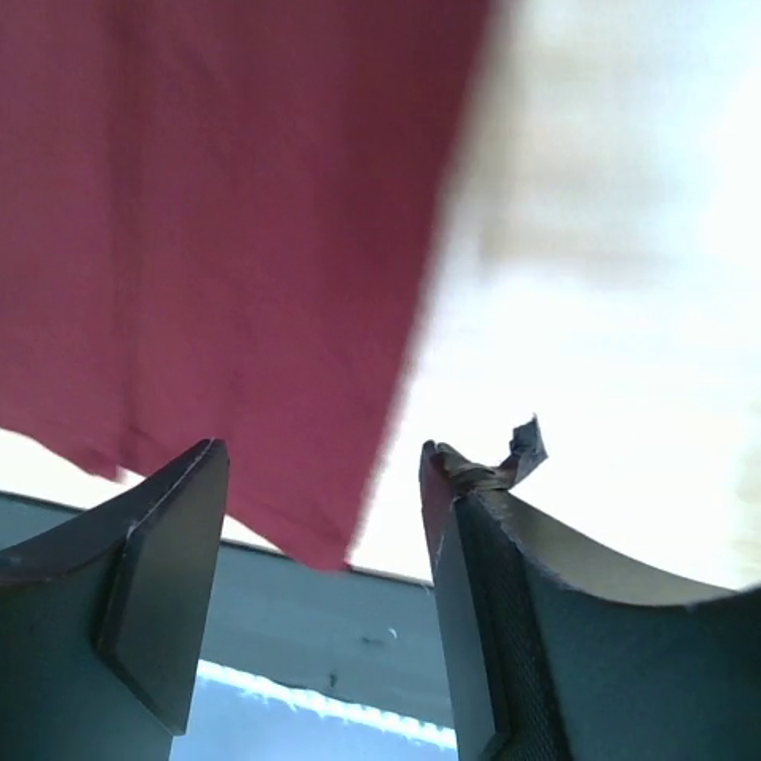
How far are the fingers' ends from the maroon cloth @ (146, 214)? Measure in meters.
Answer: 0.12 m
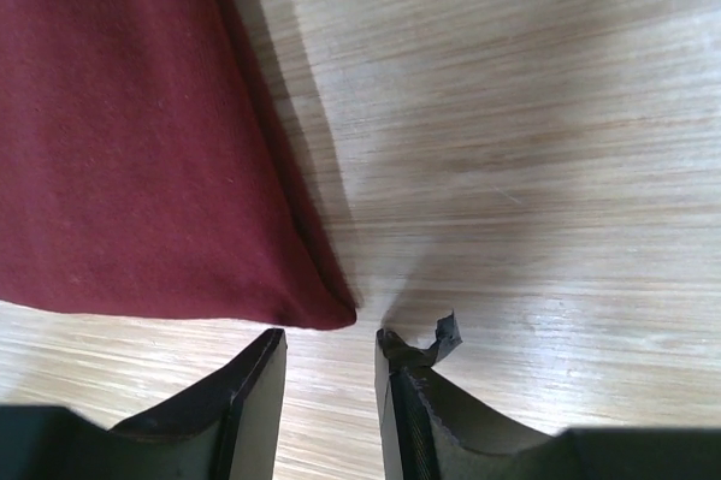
How far are the fingers' ends from the maroon cloth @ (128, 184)? Measure in meters.
Answer: 0.08 m
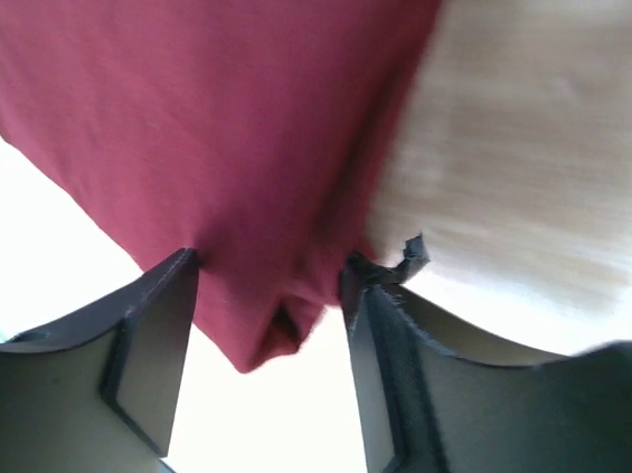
How far are the fingers' ends from the maroon cloth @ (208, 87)? Measure in meters.
Answer: 0.06 m
